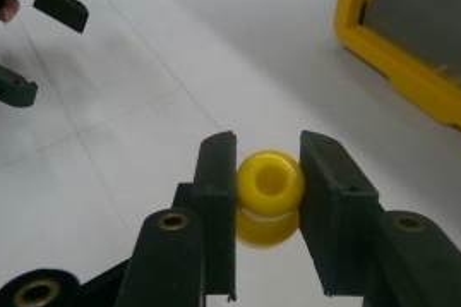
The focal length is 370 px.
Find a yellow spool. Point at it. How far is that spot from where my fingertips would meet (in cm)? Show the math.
Where the fingertips would meet: at (263, 167), depth ≈ 11.2 cm
Yellow spool: at (271, 180), depth ≈ 9.5 cm
Ahead = object depth − fingertip depth = 9.5 − 11.2 = -1.7 cm
Right of the fingertips ≈ 0.1 cm
Down from the fingertips ≈ 0.2 cm
Distance = √(ahead² + right² + down²) = √((-1.7)² + 0.1² + 0.2²) = 1.7 cm
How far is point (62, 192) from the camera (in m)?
0.250
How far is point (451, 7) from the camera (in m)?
0.247
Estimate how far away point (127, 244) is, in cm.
22.5
